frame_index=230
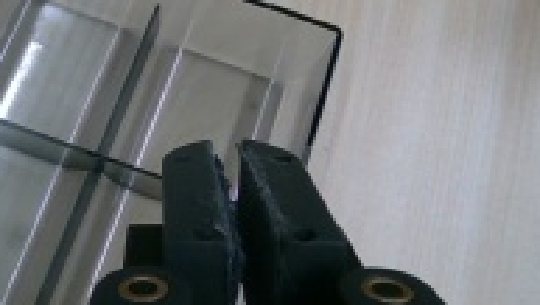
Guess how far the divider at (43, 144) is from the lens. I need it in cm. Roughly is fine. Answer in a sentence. Measured from the camera, the divider at (43, 144) is 19 centimetres away.
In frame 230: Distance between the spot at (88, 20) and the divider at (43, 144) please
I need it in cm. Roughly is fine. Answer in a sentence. The actual distance between the spot at (88, 20) and the divider at (43, 144) is close to 6 centimetres.
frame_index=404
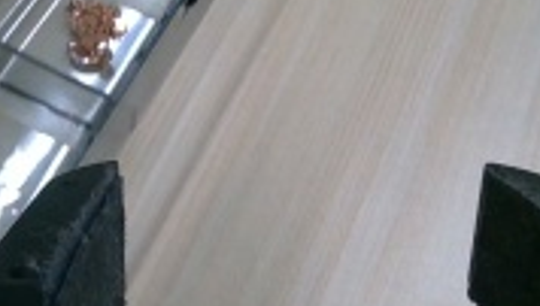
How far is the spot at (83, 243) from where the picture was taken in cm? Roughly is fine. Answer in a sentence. In this image, the depth of the spot at (83, 243) is roughly 8 centimetres.
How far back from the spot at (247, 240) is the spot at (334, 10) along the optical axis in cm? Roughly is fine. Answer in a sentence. The depth gap between the spot at (247, 240) and the farther spot at (334, 10) is 4 centimetres.
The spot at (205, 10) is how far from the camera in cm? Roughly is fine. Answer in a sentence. The distance from the camera to the spot at (205, 10) is 22 centimetres.
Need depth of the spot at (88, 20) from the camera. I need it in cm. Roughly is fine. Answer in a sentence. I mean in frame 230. Looking through the camera, the spot at (88, 20) is about 23 centimetres away.
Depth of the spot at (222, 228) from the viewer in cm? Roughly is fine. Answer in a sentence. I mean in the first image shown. The estimated depth of the spot at (222, 228) from the camera is 8 centimetres.
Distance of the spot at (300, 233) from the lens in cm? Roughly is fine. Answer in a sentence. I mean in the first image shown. The camera's distance to the spot at (300, 233) comes out to 8 centimetres.
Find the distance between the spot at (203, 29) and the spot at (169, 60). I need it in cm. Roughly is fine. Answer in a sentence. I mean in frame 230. From the spot at (203, 29) to the spot at (169, 60) it is 2 centimetres.
